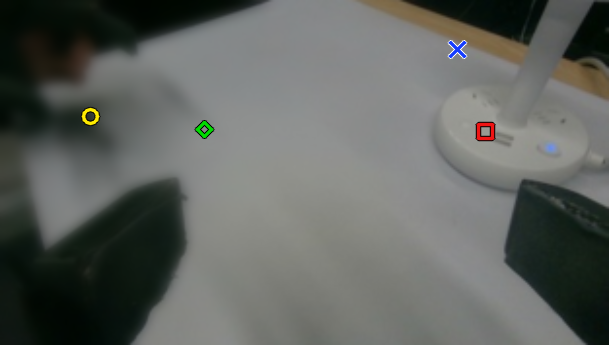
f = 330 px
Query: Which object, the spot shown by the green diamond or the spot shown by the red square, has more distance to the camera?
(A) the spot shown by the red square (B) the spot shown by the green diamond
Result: (B) the spot shown by the green diamond
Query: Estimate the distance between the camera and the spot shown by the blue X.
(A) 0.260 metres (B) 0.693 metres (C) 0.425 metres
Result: (C) 0.425 metres
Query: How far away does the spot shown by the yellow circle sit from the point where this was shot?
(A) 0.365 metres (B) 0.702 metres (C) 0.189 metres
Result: (A) 0.365 metres
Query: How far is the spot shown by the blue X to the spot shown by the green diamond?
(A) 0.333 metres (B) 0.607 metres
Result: (A) 0.333 metres
